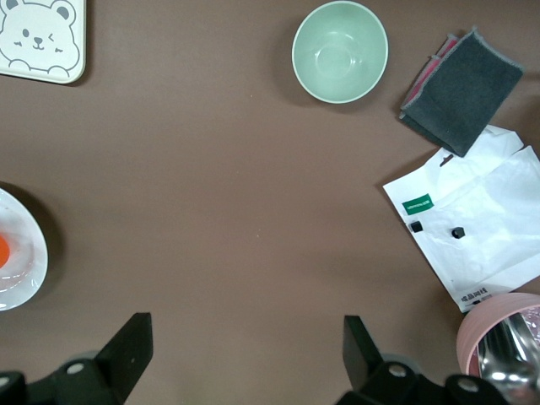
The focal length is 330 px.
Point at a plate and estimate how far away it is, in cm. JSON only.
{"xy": [23, 272], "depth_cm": 53.3}
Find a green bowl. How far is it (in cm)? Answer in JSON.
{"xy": [340, 45], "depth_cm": 44.7}
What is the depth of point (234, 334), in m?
0.571
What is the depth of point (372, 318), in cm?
55.8
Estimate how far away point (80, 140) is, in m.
0.497
